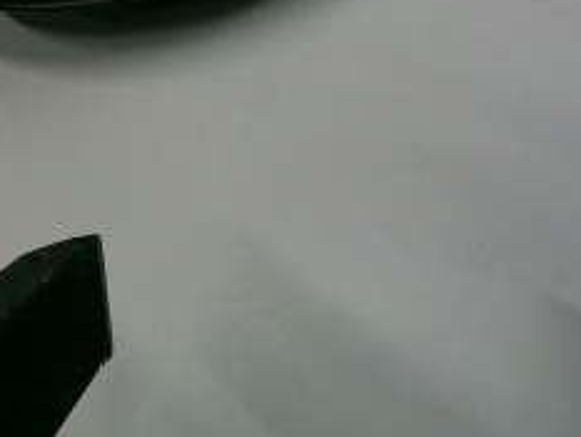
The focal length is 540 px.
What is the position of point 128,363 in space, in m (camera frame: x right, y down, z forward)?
(-0.036, 0.032, 0.124)

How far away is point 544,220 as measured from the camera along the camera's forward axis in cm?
11.9

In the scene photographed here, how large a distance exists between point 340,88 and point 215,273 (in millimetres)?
65

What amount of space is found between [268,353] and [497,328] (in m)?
0.05

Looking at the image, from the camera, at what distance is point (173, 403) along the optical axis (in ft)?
0.38

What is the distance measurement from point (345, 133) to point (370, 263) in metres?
0.04

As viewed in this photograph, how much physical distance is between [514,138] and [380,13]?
0.214ft

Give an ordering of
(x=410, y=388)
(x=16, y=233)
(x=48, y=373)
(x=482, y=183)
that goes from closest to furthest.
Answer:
1. (x=48, y=373)
2. (x=410, y=388)
3. (x=482, y=183)
4. (x=16, y=233)

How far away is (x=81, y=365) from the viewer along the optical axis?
0.08 m

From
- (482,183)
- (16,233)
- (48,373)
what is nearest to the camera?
(48,373)

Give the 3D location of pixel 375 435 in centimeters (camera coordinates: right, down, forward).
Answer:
(1.6, 4.1, 10.4)

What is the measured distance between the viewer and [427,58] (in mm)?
155

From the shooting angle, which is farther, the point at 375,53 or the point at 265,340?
the point at 375,53

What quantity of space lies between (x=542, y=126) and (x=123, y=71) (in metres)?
0.13

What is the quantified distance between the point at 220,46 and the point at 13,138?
72 mm

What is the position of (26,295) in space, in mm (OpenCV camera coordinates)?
(-32, 9, 69)

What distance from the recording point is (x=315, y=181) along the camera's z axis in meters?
0.14

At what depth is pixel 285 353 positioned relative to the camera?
117 millimetres

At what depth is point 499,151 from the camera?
5.21 inches

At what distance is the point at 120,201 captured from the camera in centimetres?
15.1

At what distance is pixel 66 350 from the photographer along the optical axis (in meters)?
0.08

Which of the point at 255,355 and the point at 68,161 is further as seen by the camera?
the point at 68,161

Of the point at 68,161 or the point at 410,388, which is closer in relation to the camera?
the point at 410,388
